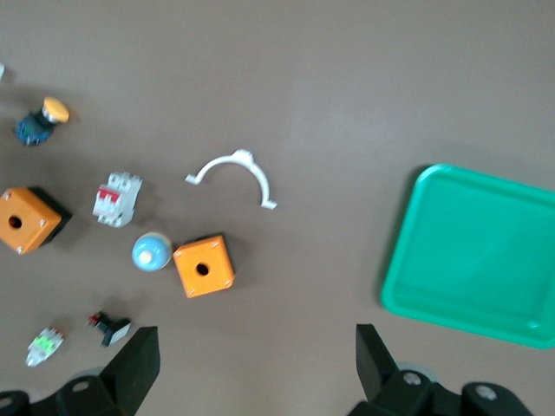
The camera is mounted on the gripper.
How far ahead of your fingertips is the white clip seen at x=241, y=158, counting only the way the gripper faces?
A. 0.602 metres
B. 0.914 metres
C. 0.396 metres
C
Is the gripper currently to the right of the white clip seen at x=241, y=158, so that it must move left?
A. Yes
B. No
A
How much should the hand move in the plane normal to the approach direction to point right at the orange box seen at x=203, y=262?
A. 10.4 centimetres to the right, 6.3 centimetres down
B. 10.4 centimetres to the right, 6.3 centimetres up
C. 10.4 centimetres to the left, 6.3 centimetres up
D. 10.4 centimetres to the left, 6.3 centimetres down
D
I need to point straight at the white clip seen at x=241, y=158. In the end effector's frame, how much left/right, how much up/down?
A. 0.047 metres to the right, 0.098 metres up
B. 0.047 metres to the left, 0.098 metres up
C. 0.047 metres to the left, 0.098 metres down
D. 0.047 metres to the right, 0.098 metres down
B
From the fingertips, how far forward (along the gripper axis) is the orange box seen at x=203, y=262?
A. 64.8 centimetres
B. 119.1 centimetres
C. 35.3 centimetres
C
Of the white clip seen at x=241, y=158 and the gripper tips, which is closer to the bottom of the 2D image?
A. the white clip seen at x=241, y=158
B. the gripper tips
B
